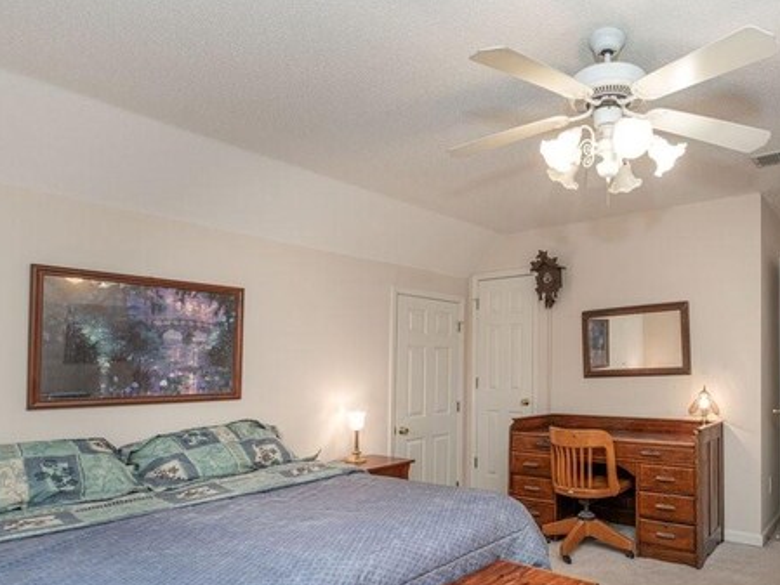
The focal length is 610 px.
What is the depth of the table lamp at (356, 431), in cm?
413.5
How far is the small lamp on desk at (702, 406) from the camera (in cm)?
432.4
